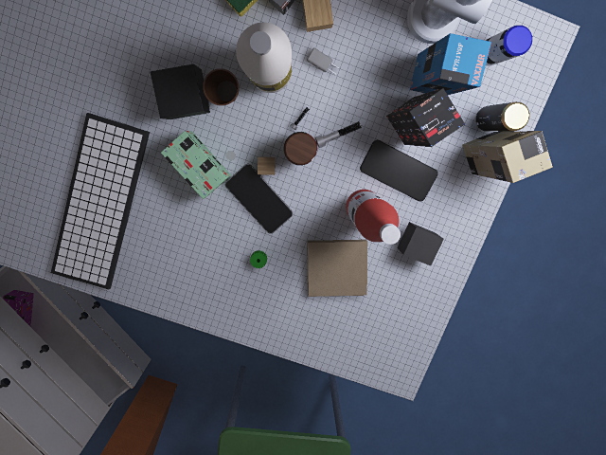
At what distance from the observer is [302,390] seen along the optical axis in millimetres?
2034

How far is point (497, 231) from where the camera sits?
1.919 meters

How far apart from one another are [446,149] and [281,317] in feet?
1.701

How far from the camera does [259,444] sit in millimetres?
1566

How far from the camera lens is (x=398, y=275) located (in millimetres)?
1072

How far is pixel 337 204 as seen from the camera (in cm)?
103.8

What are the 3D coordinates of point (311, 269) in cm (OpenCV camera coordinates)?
(2.0, 9.2, 104.3)

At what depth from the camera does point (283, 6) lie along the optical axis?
3.004 ft

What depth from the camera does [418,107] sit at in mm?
804

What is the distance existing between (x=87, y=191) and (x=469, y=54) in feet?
2.589

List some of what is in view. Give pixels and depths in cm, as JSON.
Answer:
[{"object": "box", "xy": [507, 154], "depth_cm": 82.7}, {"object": "phone", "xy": [399, 171], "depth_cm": 101.9}, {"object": "block", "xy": [419, 244], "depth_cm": 99.3}]

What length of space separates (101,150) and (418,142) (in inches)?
25.29

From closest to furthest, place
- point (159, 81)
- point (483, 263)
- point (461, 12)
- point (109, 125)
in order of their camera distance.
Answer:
point (461, 12)
point (159, 81)
point (109, 125)
point (483, 263)

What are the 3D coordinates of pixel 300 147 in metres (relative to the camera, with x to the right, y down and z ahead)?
(-0.005, -0.153, 0.908)

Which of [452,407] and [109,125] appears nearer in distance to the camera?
[109,125]

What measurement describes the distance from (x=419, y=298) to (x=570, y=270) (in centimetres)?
120.8

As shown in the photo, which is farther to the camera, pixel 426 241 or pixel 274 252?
pixel 274 252

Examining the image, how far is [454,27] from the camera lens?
3.084 feet
